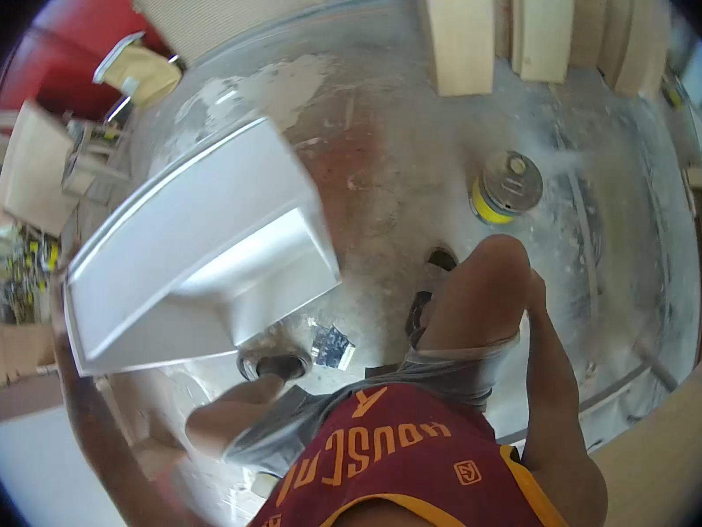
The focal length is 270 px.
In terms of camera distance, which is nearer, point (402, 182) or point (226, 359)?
point (402, 182)

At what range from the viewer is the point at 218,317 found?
66.4 centimetres

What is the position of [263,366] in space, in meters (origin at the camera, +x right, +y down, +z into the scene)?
(-0.275, 0.317, 0.761)

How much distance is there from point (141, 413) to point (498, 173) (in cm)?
202.1

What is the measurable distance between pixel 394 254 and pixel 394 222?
0.096 m

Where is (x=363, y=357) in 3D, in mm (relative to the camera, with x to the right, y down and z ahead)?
(38, 292, 807)

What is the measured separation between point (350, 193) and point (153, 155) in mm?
1148

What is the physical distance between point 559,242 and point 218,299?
106.1 cm

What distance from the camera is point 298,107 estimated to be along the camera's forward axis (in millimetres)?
892

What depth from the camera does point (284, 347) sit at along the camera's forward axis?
2.816ft

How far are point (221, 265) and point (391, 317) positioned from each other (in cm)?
50.5

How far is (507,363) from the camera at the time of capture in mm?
657

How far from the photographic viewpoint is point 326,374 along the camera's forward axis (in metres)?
0.819

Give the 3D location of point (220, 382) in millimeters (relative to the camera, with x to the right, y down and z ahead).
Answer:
(-524, 466, 904)

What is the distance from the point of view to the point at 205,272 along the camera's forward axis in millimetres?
607

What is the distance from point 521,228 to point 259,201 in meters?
0.788

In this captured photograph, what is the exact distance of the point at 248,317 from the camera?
732 millimetres

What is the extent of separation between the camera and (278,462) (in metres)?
0.399

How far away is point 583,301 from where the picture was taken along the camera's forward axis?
64.3 centimetres
